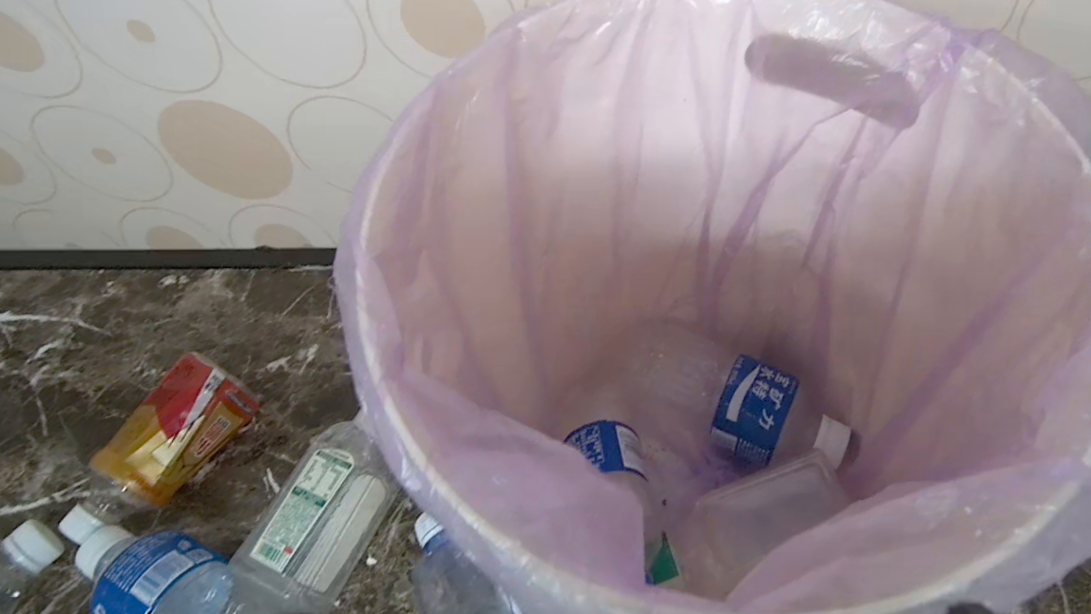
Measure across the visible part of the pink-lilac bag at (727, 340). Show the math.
True size ≈ 26.2 cm
Edges: (447, 539), (1080, 91)
Apparent size = √((1080 - 447)² + (539 - 91)²) = 775 px
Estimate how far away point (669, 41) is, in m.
0.32
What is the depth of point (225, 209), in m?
0.61
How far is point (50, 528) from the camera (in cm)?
47.9
